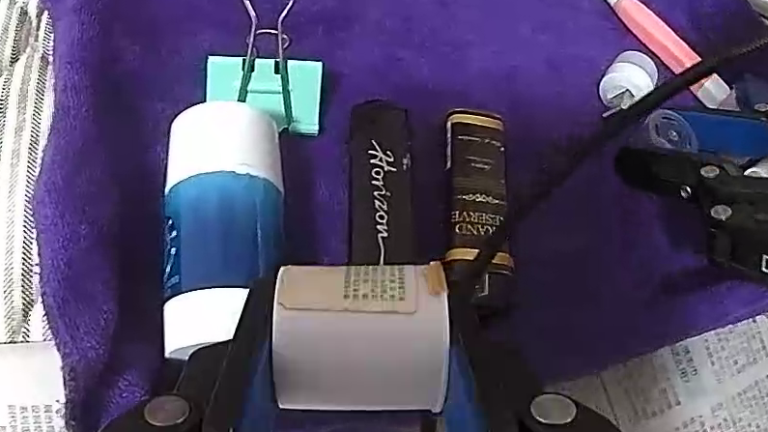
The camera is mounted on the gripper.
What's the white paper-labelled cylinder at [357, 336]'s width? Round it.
3 cm

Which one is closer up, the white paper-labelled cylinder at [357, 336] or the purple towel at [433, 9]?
the white paper-labelled cylinder

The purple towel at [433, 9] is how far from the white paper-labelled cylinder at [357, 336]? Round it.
20 cm

